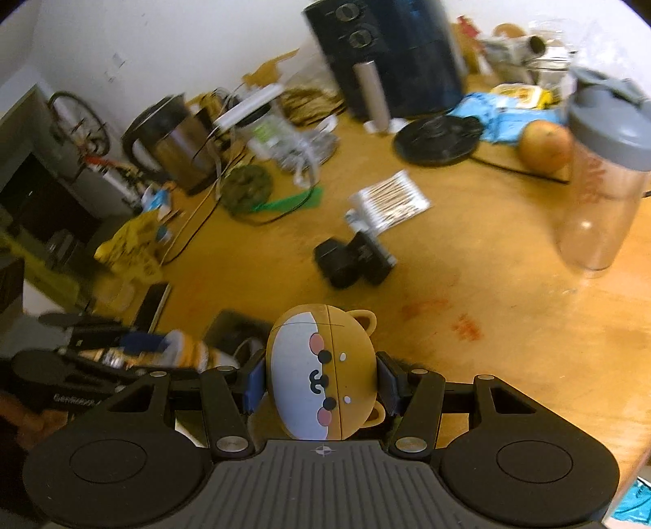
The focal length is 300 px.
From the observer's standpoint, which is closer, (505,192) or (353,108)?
(505,192)

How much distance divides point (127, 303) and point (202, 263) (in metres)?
0.237

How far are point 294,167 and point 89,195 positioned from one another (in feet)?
12.014

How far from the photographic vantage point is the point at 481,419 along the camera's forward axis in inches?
2.39

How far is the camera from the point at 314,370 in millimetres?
111

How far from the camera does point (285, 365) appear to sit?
0.112 metres

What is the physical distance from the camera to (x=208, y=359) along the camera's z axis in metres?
0.228

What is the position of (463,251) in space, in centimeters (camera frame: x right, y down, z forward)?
(16.0, -3.7, 31.8)

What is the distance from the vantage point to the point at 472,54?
0.521 m

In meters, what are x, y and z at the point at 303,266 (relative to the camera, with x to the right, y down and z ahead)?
(-0.025, -0.024, 0.411)

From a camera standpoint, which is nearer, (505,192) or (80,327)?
(80,327)

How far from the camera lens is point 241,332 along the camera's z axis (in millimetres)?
299

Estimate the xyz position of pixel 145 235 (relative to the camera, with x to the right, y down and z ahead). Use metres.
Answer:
(-0.374, -0.103, 0.563)

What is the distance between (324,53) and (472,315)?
1.757ft

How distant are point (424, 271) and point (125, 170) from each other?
2141 millimetres

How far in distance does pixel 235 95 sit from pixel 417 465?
3.862 ft

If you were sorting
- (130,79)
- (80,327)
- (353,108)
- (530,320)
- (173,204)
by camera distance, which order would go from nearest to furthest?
1. (80,327)
2. (530,320)
3. (353,108)
4. (173,204)
5. (130,79)

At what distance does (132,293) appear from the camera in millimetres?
597

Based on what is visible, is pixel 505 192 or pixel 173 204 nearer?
pixel 505 192

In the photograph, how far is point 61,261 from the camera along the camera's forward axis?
1.385 ft

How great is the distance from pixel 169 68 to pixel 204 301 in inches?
50.51

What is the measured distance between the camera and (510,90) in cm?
38.2

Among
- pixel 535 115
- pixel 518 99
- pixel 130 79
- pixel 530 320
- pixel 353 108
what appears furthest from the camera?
pixel 130 79
